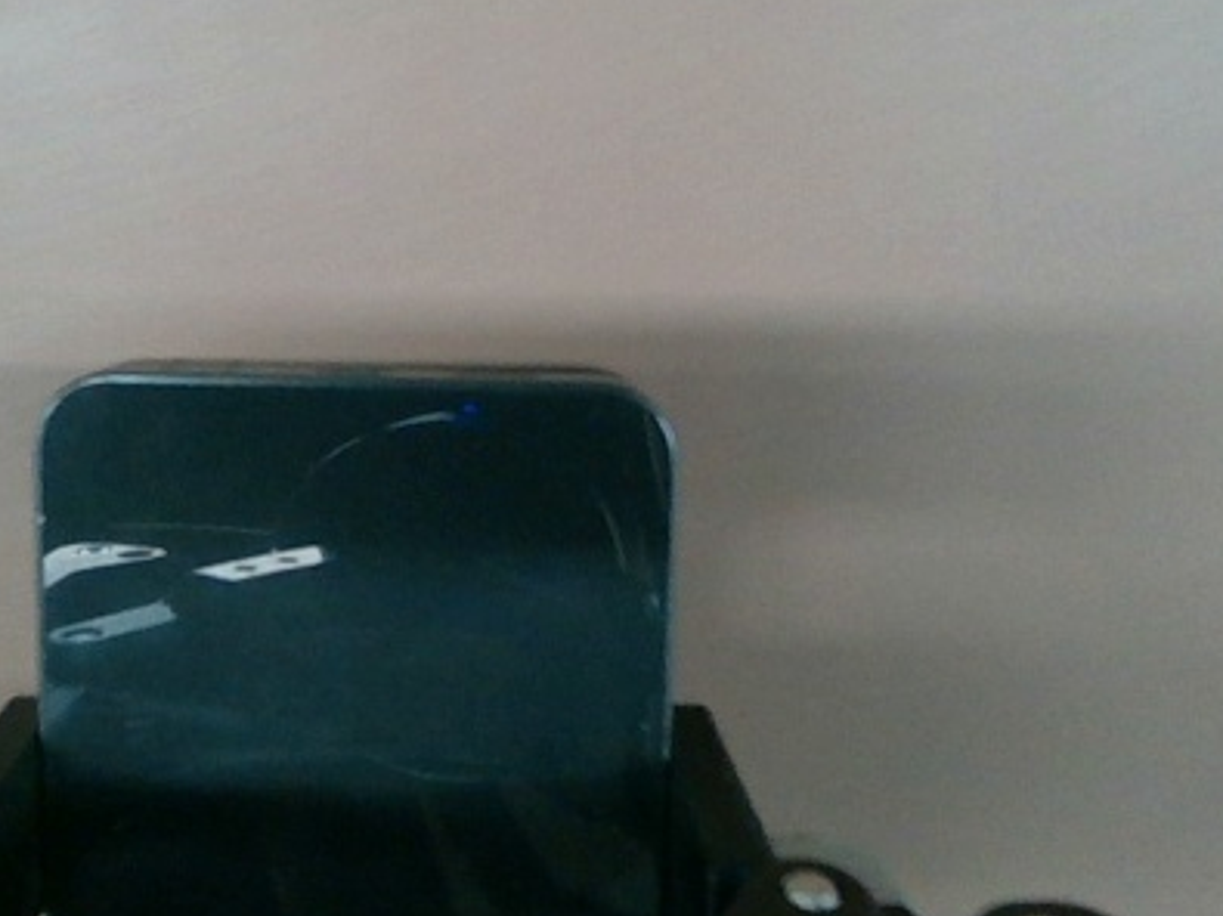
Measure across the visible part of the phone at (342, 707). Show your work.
Physical size ≈ 7.4 cm
Edges: (41, 707), (670, 707)
Size in pixels = 670 - 41 = 629 px
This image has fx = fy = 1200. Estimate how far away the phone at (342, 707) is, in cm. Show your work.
Distance from the camera = focal length * physical size / size in pixels = 1200 * 7.4 / 629 = 14.1 cm
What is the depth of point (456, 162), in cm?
18.7
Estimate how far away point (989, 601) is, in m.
0.20
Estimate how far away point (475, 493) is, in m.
0.14
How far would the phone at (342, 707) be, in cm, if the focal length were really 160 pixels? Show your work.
Distance from the camera = focal length * physical size / size in pixels = 160 * 7.4 / 629 = 1.9 cm
